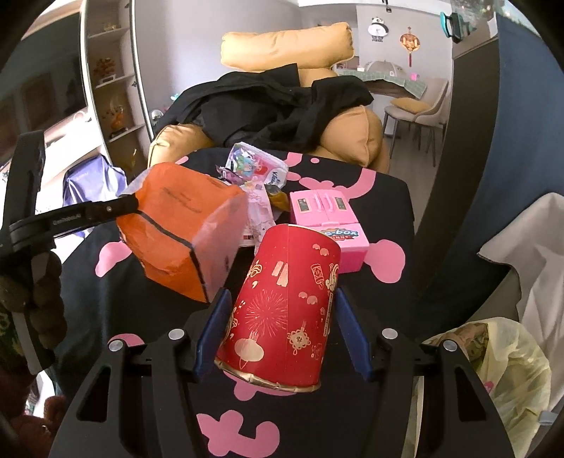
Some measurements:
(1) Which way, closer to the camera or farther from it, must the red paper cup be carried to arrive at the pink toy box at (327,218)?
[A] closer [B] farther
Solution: B
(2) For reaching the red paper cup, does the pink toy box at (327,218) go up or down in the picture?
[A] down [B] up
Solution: A
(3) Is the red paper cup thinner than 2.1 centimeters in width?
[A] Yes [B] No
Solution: B
